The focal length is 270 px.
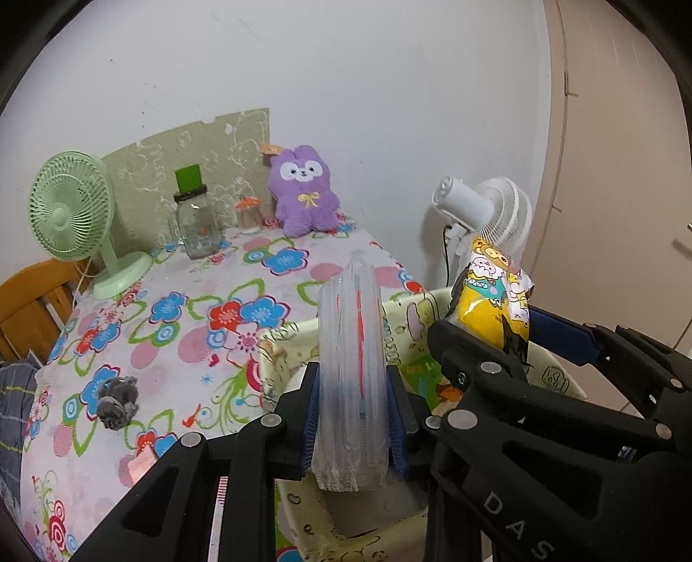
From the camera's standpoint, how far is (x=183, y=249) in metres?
0.52

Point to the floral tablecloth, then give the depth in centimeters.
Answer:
(207, 276), 42.4 centimeters

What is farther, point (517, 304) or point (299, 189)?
point (299, 189)

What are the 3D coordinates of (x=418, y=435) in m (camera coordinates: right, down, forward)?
(0.021, 0.039, 0.070)

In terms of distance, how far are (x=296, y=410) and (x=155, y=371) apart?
29.1 centimetres

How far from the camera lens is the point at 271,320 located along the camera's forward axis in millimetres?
334

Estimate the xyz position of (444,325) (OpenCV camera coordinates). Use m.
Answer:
(0.040, 0.010, 0.106)

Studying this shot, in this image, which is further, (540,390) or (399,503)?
(399,503)

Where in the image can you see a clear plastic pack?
(350,346)

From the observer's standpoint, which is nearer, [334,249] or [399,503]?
[399,503]

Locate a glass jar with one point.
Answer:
(197,220)

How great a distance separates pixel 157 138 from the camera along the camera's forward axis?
39.7 cm

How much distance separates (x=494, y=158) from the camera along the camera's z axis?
2.429 feet

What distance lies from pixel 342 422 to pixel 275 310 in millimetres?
275

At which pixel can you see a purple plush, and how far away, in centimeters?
[302,194], 50.0 centimeters

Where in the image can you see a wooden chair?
(35, 298)

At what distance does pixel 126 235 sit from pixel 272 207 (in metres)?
0.40

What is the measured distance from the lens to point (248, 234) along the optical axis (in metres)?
0.55

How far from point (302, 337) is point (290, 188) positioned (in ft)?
1.35

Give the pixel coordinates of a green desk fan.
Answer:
(69, 207)

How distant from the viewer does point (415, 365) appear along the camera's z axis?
0.23m

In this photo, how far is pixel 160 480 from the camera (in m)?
0.04

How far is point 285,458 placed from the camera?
65 mm
